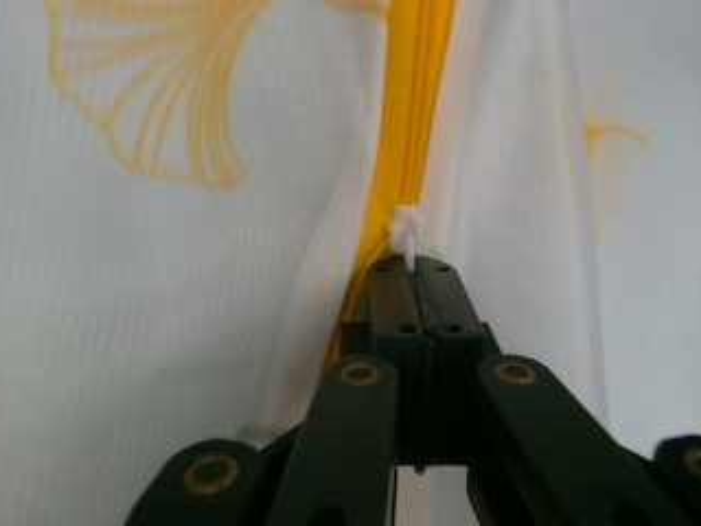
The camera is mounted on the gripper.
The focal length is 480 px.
distance between point x=577, y=290 and the orange zipper at x=412, y=99 - 0.075 m.
sensor-to-orange zipper at x=412, y=99 distance - 0.107 m.
camera range to point x=577, y=290 - 0.137 m.
point x=189, y=351 camera range - 0.097 m.
point x=220, y=226 depth (from camera) - 0.105 m.
measured depth of point x=312, y=88 - 0.115 m.
point x=401, y=62 distance to camera - 0.107 m.
point x=104, y=215 to point x=189, y=351 dist - 0.032 m.
